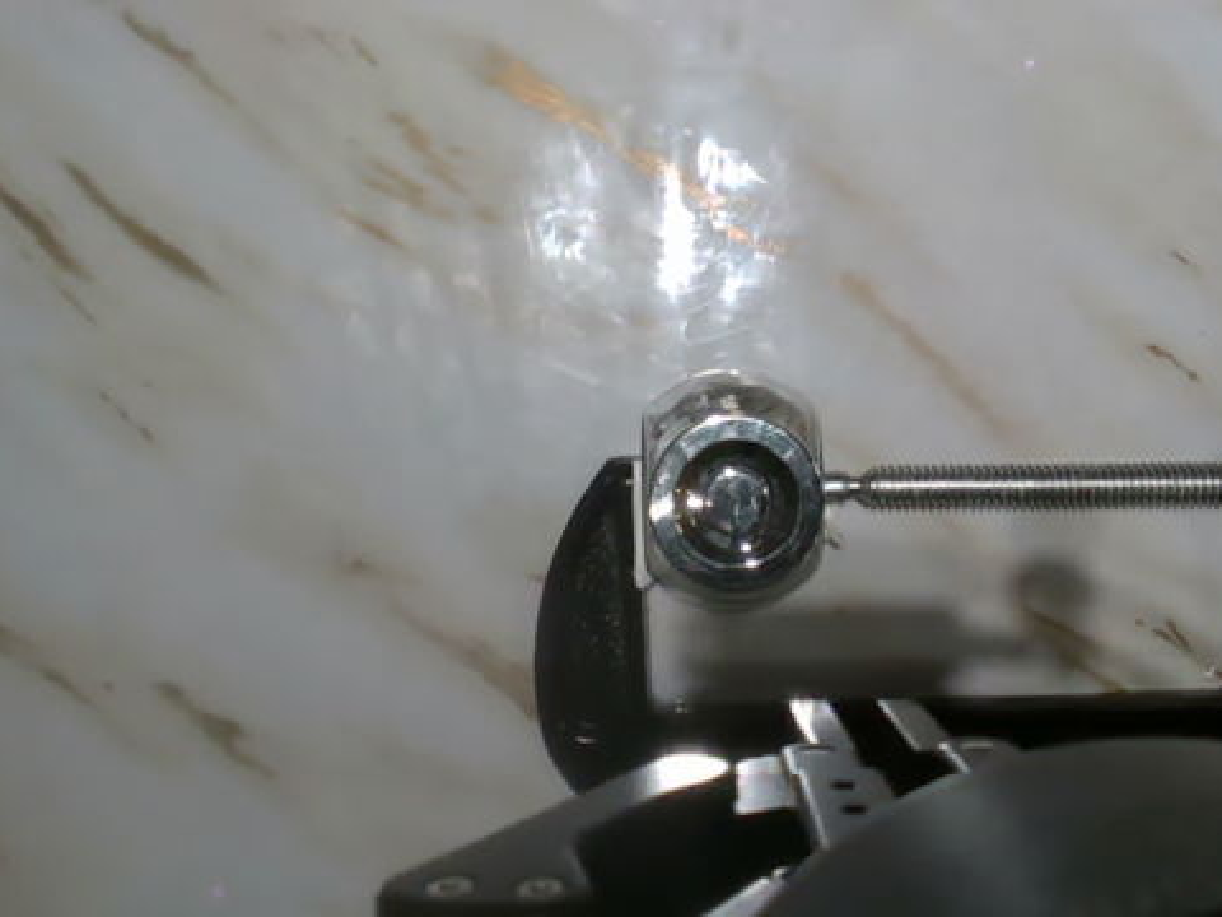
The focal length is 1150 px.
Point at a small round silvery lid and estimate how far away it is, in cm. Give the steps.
Location: (734, 500)
Edge pixels: (734, 419), (734, 599)
Apparent span = 599 - 419 = 180 px
Real span: about 5.6 cm
Depth = focal length * real span / apparent span = 1150 * 5.6 / 180 = 35.8 cm
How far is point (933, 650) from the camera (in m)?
0.43
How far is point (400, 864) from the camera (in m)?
0.44
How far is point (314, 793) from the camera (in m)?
0.44
